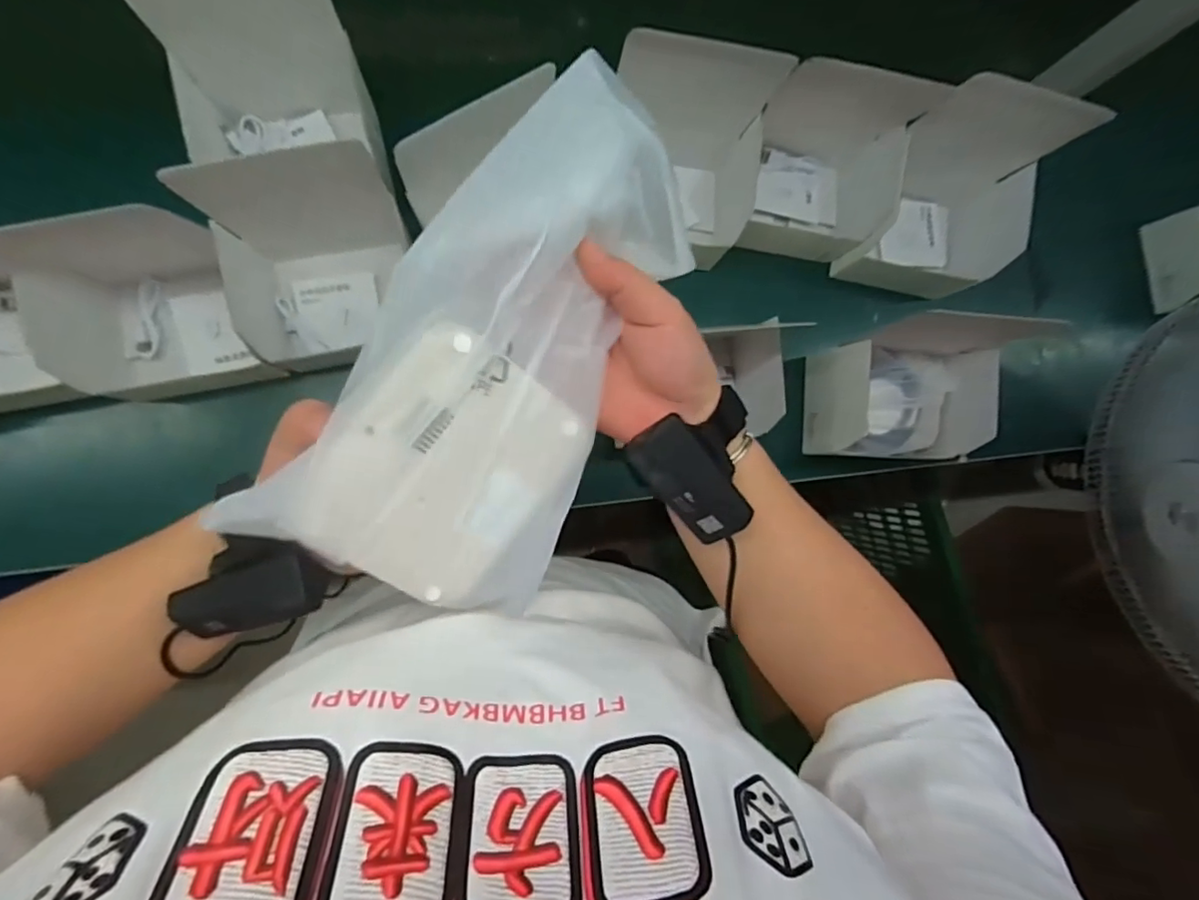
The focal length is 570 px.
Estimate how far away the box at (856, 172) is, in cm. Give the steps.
Edge pixels: (866, 65), (822, 263)
Real size ≈ 20.7 cm
Size in pixels = √((866 - 822)² + (263 - 65)²) = 203 px
Depth = focal length · real size / size in pixels = 570 · 20.7 / 203 = 58.1 cm
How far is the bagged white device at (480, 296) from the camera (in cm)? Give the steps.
Edge pixels: (591, 50), (219, 532)
Real size ≈ 30.5 cm
Size in pixels = √((591 - 219)² + (532 - 50)²) = 609 px
Depth = focal length · real size / size in pixels = 570 · 30.5 / 609 = 28.5 cm
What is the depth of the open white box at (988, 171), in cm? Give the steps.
Edge pixels: (830, 275), (1114, 115)
Real size ≈ 33.9 cm
Size in pixels = √((1114 - 830)² + (275 - 115)²) = 326 px
Depth = focal length · real size / size in pixels = 570 · 33.9 / 326 = 59.3 cm
